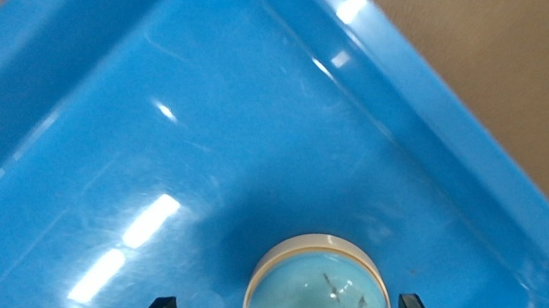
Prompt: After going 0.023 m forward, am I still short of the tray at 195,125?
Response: No.

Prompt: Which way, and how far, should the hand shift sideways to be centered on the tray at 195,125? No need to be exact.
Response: 4 cm left.

